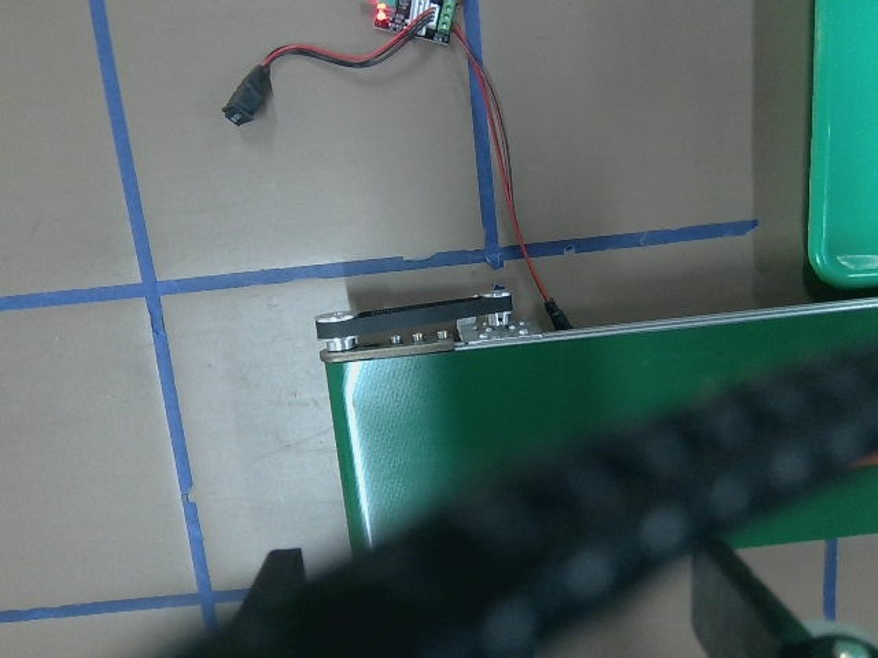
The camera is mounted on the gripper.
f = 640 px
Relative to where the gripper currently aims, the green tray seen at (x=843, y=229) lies 26.0 centimetres right and 9.6 centimetres up.
